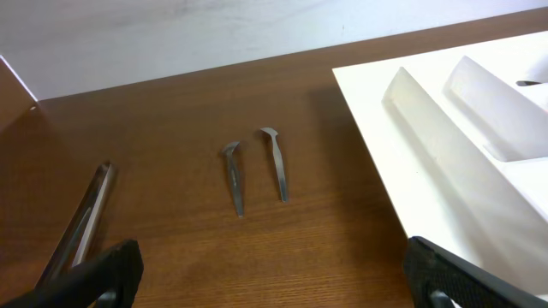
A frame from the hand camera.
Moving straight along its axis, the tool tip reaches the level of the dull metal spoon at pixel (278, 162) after 229 mm.
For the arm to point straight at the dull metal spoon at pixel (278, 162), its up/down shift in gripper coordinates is 85 mm down.
